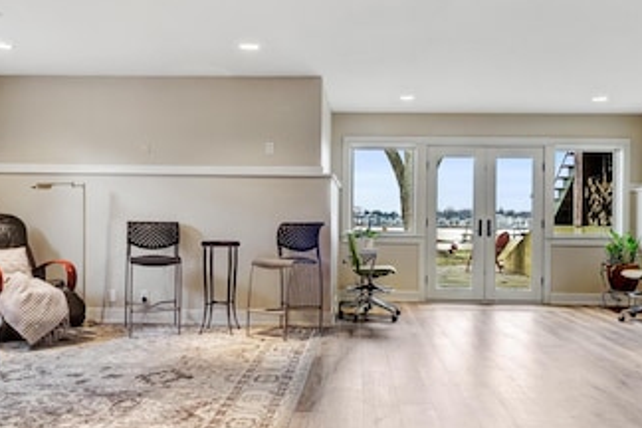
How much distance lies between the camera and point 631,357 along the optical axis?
4.05 metres

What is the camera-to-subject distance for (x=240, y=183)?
5548mm

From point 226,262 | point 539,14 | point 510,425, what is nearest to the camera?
point 510,425

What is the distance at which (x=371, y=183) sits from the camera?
742 cm

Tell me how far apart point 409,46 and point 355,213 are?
318 cm

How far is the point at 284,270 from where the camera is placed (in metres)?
5.32

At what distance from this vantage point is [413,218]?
7.32 metres

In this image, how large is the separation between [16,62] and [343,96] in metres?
3.20

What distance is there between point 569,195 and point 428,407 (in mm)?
5254

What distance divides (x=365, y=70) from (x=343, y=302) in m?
2.72

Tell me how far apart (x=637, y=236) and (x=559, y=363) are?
3893 millimetres

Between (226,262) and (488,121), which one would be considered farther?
(488,121)

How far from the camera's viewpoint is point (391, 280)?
24.1 ft

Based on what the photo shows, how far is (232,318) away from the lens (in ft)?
17.7

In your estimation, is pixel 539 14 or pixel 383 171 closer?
pixel 539 14

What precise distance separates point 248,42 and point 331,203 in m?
1.79

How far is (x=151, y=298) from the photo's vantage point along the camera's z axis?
18.1 ft

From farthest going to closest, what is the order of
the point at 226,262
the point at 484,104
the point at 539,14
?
the point at 484,104 > the point at 226,262 > the point at 539,14

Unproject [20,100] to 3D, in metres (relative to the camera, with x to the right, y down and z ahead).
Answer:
(-2.92, -1.10, 5.69)

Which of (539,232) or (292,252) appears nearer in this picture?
(292,252)

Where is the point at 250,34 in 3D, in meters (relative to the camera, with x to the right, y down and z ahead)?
(-0.52, -1.34, 4.35)

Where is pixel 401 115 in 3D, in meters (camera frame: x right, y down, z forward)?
(1.04, -1.24, 7.30)

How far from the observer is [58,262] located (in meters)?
4.91
